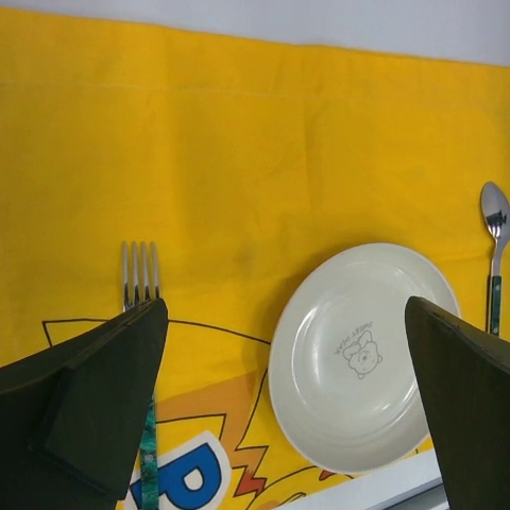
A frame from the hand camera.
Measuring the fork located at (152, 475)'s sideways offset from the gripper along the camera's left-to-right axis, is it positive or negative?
negative
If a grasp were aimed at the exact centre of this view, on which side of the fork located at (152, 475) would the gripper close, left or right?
right
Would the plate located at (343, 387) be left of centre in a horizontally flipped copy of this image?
yes
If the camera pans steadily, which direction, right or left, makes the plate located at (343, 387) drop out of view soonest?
left
